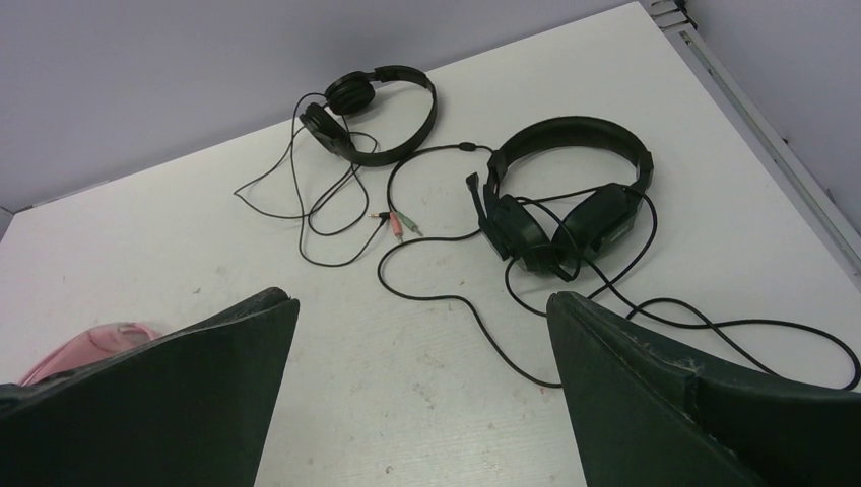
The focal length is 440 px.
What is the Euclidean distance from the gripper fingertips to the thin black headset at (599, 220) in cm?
approx 26.9 centimetres
